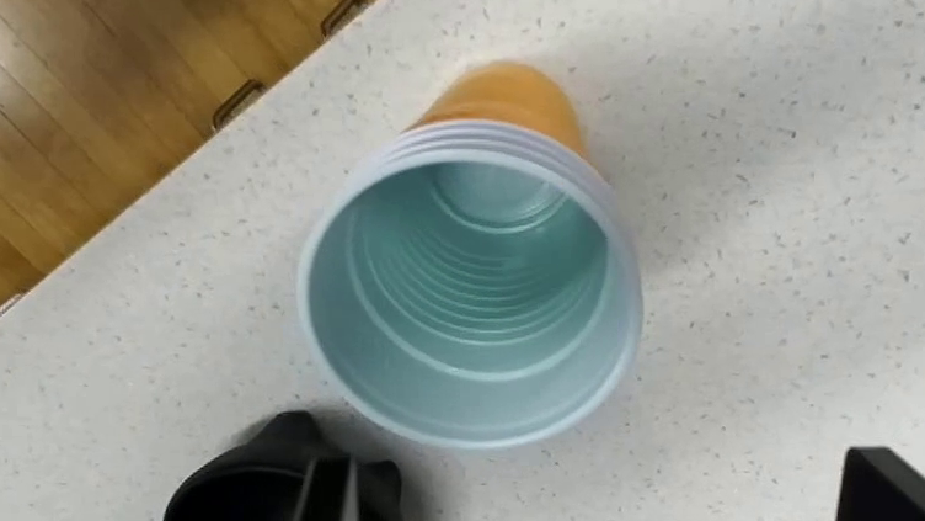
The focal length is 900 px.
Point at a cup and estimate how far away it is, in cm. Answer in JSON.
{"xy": [472, 312], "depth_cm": 31.0}
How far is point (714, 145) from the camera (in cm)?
34.2
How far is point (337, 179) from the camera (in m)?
0.375
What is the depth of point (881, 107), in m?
0.324
